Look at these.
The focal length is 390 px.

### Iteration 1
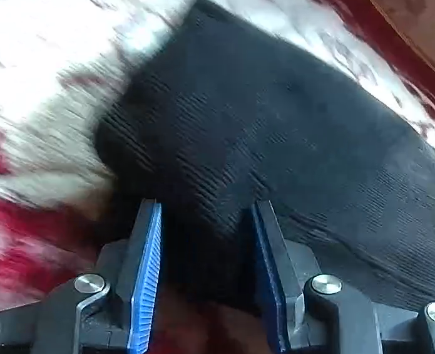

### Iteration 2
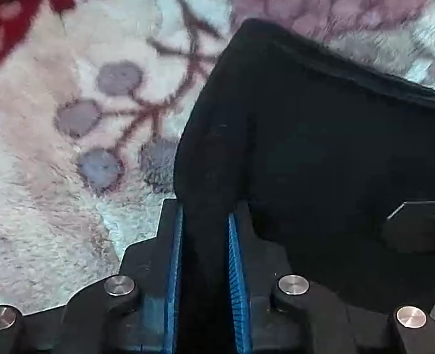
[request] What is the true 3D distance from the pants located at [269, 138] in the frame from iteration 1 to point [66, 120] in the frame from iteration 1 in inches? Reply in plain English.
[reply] Straight-line distance, the pants located at [269, 138] in the frame from iteration 1 to point [66, 120] in the frame from iteration 1: 3.3 inches.
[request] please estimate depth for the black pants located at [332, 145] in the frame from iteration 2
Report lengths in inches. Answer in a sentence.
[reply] The black pants located at [332, 145] in the frame from iteration 2 lies at roughly 4.7 inches from the camera.

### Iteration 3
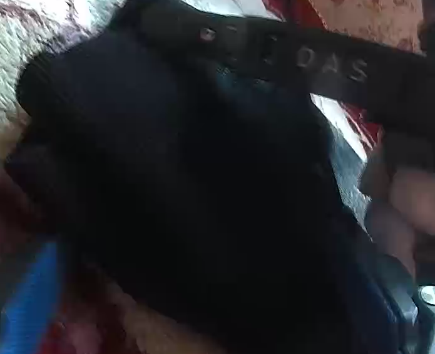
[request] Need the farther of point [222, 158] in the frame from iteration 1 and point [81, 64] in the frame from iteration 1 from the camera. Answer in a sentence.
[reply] Of point [222, 158] in the frame from iteration 1 and point [81, 64] in the frame from iteration 1, the one with the larger depth is point [81, 64] in the frame from iteration 1.
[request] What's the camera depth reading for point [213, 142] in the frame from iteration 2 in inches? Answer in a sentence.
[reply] Point [213, 142] in the frame from iteration 2 appears at a camera distance of 4.5 inches.
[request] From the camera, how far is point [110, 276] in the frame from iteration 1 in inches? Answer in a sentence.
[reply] From the look of it, point [110, 276] in the frame from iteration 1 is 3.4 inches from the camera.
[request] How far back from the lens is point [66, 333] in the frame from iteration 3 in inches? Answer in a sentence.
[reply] Point [66, 333] in the frame from iteration 3 is at a depth of 3.9 inches.
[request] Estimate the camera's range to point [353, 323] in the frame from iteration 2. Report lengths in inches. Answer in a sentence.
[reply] From the lens, point [353, 323] in the frame from iteration 2 is about 2.9 inches away.
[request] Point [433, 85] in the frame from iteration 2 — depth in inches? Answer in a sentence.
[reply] Measured from the camera, point [433, 85] in the frame from iteration 2 is 8.2 inches away.
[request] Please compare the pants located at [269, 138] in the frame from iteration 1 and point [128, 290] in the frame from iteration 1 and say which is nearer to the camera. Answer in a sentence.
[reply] Between the pants located at [269, 138] in the frame from iteration 1 and point [128, 290] in the frame from iteration 1, the one closer to the camera is point [128, 290] in the frame from iteration 1.
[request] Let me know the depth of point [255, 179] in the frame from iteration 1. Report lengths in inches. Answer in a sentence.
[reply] Measured from the camera, point [255, 179] in the frame from iteration 1 is 5.3 inches away.
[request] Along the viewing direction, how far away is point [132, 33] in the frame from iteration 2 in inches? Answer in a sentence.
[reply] The z-distance from the camera to point [132, 33] in the frame from iteration 2 is 8.3 inches.
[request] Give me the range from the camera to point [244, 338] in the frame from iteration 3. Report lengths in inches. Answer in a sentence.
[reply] Point [244, 338] in the frame from iteration 3 lies at roughly 4.8 inches from the camera.
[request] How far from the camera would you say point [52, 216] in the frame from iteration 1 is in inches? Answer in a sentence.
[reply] The camera's distance to point [52, 216] in the frame from iteration 1 comes out to 5.1 inches.
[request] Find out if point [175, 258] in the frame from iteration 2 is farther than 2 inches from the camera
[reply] yep
